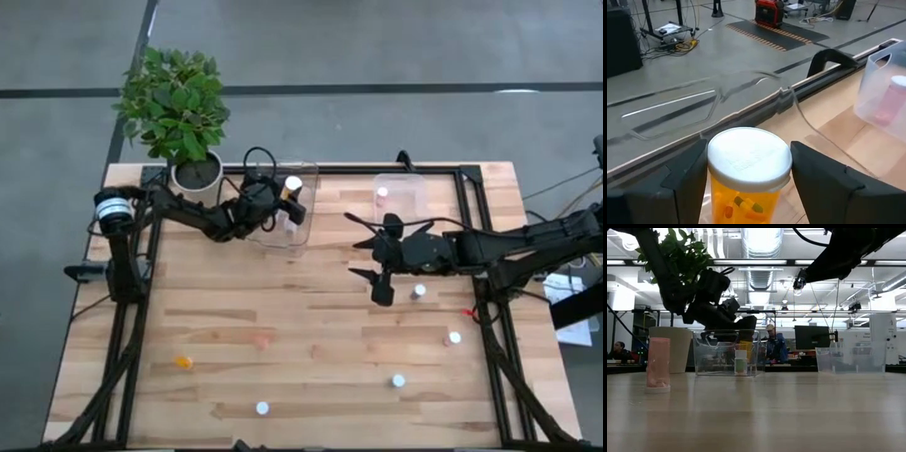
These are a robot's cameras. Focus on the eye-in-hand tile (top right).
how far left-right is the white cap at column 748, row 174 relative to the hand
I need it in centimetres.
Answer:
It comes to 0.3 cm to the left.
